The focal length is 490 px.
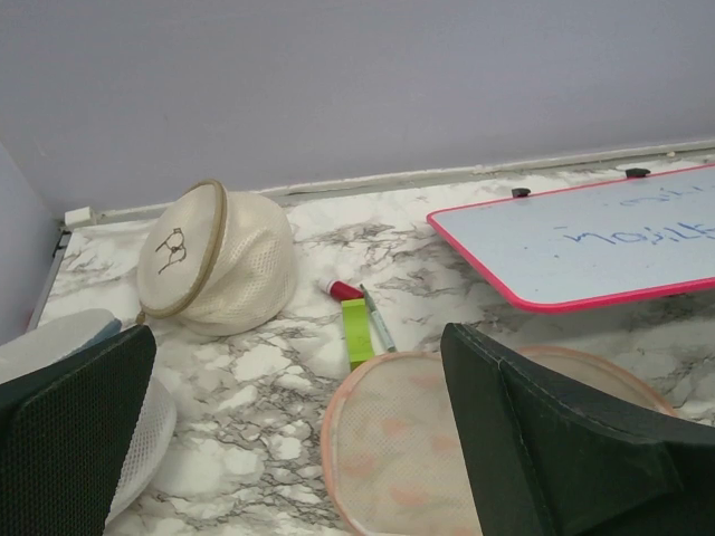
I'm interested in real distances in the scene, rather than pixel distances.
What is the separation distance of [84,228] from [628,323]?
676mm

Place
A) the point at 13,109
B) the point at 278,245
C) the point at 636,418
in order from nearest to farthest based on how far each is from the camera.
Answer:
the point at 636,418, the point at 278,245, the point at 13,109

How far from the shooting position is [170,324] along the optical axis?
528 mm

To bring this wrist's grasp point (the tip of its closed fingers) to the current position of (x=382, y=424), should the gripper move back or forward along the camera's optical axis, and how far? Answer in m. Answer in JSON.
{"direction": "forward", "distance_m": 0.270}

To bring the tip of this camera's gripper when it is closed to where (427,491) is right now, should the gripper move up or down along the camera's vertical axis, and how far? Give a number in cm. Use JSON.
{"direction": "down", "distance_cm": 15.9}

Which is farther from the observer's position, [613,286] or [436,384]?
[436,384]

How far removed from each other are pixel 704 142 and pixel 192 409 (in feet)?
2.50

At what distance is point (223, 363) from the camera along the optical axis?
1.620 ft

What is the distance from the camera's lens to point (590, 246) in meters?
0.42

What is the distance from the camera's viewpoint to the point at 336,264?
58.3 cm

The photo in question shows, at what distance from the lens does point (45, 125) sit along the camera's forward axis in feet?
1.88

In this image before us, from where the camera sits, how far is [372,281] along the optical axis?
56.1 cm

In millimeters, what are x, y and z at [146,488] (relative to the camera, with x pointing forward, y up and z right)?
(410, -196, -187)

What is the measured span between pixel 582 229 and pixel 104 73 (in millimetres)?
539

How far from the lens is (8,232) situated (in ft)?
1.86

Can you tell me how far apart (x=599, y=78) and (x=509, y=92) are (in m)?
0.11

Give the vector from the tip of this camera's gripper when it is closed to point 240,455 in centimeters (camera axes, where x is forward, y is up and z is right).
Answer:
(28.2, -15.0, -8.8)

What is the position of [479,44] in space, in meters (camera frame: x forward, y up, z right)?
(0.577, 0.261, 0.141)

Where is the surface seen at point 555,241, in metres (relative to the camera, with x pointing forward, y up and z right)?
(0.441, 0.023, 0.174)

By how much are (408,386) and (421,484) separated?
0.283 feet

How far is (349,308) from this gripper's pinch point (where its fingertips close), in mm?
368

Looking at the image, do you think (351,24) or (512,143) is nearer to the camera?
(351,24)

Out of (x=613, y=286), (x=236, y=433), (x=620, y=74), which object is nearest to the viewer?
(x=613, y=286)

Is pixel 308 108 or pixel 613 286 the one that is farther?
pixel 308 108

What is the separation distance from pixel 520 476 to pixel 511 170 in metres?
0.65

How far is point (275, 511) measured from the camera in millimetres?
397

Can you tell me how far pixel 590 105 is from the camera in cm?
66.1
